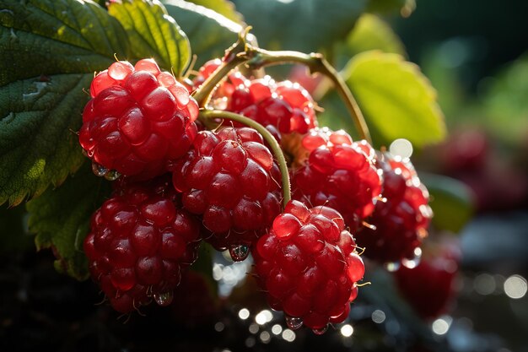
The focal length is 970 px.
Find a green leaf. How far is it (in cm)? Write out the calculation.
Pixel: (67, 219)
Edges: (56, 268), (85, 162)
Apparent size = sqrt((85 - 56)^2 + (268 - 162)^2) = 110 px
Physical size ≈ 1.9 cm
Distance from the camera = focal length * physical size / apparent size = 970 * 1.9 / 110 = 16.8 cm
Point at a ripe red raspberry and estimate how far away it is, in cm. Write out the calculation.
Pixel: (142, 245)
Edges: (120, 311), (164, 177)
Apparent size = sqrt((164 - 120)^2 + (311 - 177)^2) = 141 px
Physical size ≈ 2.1 cm
Distance from the camera = focal length * physical size / apparent size = 970 * 2.1 / 141 = 14.4 cm
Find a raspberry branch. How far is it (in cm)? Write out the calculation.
Pixel: (315, 67)
Edges: (247, 44), (370, 138)
Apparent size = sqrt((370 - 247)^2 + (138 - 44)^2) = 155 px
Physical size ≈ 2.9 cm
Distance from the camera = focal length * physical size / apparent size = 970 * 2.9 / 155 = 18.1 cm
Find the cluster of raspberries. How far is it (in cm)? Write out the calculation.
Pixel: (238, 193)
Edges: (83, 150), (420, 239)
Apparent size = sqrt((420 - 83)^2 + (239 - 150)^2) = 349 px
Physical size ≈ 5.2 cm
Distance from the camera = focal length * physical size / apparent size = 970 * 5.2 / 349 = 14.5 cm
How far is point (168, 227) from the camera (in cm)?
14.6
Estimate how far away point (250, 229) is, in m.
0.145
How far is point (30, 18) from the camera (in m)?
0.157
